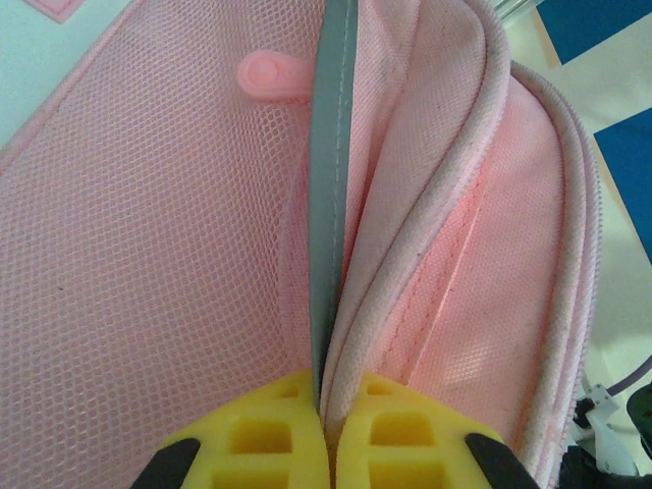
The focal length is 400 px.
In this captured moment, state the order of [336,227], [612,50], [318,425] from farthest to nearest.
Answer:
[612,50] → [336,227] → [318,425]

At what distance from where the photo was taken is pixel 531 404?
9.2 centimetres

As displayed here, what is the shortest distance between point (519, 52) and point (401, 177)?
0.66 m

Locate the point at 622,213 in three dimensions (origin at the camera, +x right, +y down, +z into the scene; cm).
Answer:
(42.3, -4.3, 56.6)

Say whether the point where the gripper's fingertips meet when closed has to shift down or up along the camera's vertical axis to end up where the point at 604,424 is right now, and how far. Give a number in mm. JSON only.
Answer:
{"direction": "down", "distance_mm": 130}

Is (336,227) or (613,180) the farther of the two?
(613,180)

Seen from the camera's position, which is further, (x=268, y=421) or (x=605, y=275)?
(x=605, y=275)

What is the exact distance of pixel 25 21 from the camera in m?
0.26

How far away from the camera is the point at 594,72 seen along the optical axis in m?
0.56

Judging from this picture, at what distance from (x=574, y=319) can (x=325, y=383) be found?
6.3cm

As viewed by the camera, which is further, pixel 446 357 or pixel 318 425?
pixel 446 357

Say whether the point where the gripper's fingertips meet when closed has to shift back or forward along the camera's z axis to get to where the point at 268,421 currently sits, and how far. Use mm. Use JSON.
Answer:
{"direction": "back", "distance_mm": 22}

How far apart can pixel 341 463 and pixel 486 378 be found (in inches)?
2.21

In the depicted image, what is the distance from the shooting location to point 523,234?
0.362 feet

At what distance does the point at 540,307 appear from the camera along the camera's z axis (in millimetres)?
101

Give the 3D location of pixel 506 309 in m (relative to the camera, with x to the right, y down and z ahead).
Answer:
(0.047, 0.017, 0.105)

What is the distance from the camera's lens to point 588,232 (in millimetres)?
103

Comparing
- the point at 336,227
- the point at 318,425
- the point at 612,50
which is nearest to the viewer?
the point at 318,425

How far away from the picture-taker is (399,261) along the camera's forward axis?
81 millimetres

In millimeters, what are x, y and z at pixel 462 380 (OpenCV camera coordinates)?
(34, 34, 100)

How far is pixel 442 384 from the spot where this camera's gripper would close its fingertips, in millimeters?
28

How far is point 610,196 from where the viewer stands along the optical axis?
57.1 centimetres

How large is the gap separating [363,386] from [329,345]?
0.035 ft

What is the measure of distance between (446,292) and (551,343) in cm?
2.7

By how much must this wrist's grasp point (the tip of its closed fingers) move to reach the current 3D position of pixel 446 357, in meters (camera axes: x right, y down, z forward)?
(0.029, -0.006, 0.009)

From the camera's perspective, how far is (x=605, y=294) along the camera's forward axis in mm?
600

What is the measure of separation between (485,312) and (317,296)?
0.161 ft
